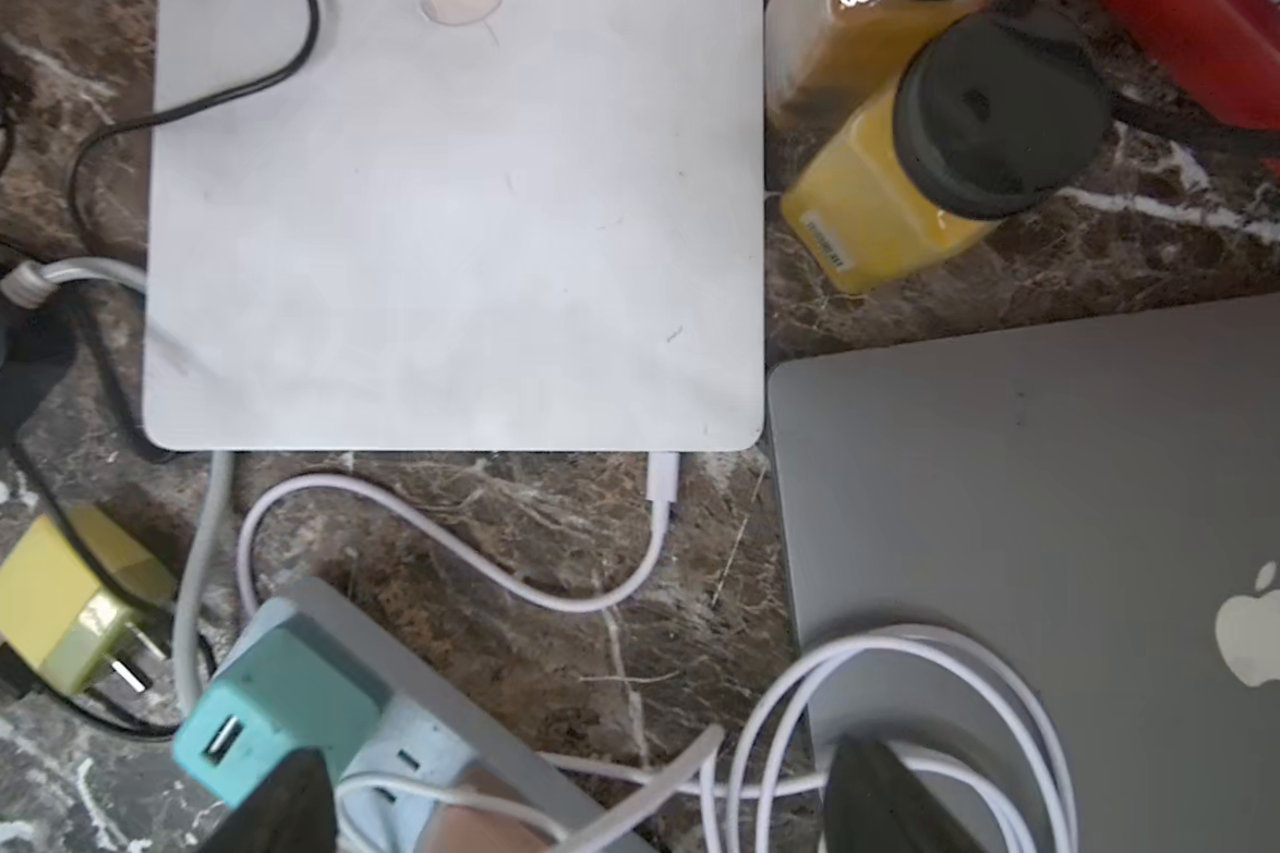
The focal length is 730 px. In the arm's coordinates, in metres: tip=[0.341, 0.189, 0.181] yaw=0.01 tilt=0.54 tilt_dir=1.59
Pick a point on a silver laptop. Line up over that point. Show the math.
Silver laptop: pixel (459, 170)
Spot straight below the gripper: (590, 555)
Offset right in the image ≈ -0.046 m
Offset up in the image ≈ 0.124 m
Image right, in the arm's axes = (cos(yaw), sin(yaw)) = (cos(0.01), sin(0.01)) = (1.000, 0.010)
Image up, in the arm's axes = (-sin(yaw), cos(yaw)) = (-0.010, 1.000)
Move = offset right * image right + offset up * image up = -0.046 * (1.000, 0.010) + 0.124 * (-0.010, 1.000) = (-0.047, 0.124) m
Target = tip + move = (0.341, 0.189) + (-0.047, 0.124) = (0.294, 0.313) m
Distance to move = sqrt((-0.047)^2 + 0.124^2) = 0.133 m
Lined up before the move (within 0.02 m)? 0.133 >= 0.02, so no
